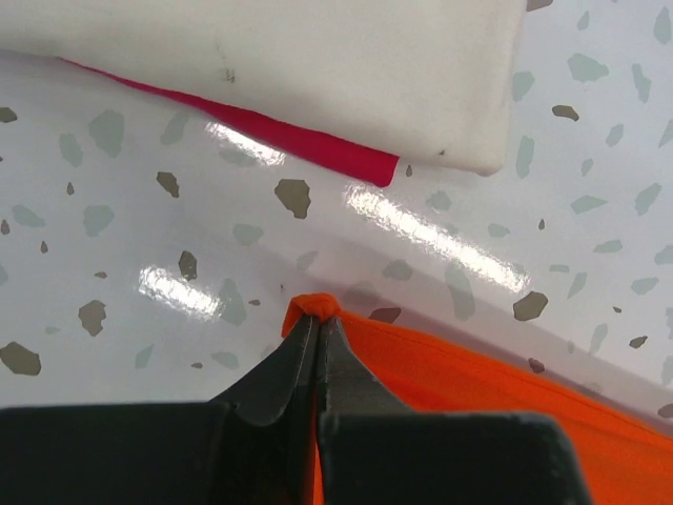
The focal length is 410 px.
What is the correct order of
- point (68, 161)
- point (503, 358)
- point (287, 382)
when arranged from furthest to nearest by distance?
point (503, 358), point (68, 161), point (287, 382)

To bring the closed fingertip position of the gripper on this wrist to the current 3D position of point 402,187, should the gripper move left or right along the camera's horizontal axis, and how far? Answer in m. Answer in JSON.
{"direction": "right", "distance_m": 0.036}

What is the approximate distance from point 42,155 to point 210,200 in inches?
2.86

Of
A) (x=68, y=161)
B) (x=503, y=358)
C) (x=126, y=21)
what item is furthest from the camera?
(x=503, y=358)

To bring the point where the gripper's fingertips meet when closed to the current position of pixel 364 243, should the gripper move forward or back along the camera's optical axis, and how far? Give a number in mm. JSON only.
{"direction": "forward", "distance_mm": 46}

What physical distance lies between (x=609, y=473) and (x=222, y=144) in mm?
255

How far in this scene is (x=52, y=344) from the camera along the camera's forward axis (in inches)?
7.40

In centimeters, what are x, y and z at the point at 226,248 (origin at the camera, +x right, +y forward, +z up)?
(-5.4, 18.8, 0.3)

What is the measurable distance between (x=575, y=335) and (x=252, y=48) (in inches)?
8.00

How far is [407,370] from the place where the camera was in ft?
0.596

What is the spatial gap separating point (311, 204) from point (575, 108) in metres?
0.134

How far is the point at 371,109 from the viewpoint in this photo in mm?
137

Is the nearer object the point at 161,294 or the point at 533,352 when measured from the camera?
the point at 161,294

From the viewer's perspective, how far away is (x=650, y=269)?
0.211m

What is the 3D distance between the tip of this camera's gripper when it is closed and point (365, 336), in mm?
34

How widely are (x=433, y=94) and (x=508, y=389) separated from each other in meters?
0.139

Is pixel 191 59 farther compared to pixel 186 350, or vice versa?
pixel 186 350

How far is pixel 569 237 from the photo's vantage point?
0.668ft

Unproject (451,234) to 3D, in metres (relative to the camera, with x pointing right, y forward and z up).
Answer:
(0.052, 0.198, 0.010)

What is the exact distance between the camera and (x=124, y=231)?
0.183 metres

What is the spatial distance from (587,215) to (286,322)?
0.515 feet

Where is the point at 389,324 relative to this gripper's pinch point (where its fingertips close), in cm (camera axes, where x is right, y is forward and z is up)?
(2.9, 3.4, -0.6)

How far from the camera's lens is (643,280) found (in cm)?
21.2

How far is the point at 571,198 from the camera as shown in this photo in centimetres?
20.0

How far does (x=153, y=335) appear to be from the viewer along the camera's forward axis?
19.2cm

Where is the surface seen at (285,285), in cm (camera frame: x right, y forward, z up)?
(-2.7, 19.4, -1.4)

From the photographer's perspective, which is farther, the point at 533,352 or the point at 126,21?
the point at 533,352
